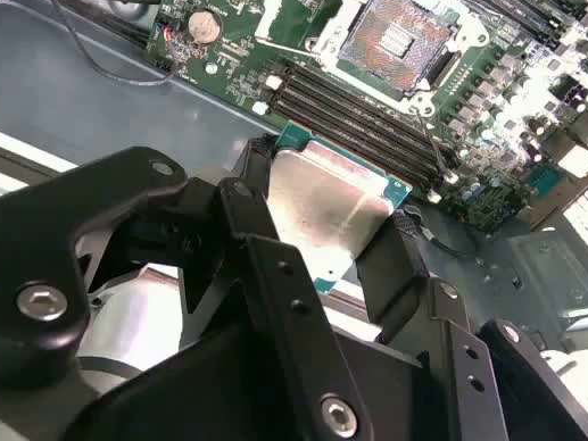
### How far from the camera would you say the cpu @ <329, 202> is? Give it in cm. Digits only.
14.6

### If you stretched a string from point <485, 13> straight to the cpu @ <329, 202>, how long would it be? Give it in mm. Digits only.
212

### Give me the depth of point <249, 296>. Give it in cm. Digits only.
8.4

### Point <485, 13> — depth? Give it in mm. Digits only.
279

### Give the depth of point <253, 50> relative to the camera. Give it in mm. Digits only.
298

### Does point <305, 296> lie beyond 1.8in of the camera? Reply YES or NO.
YES

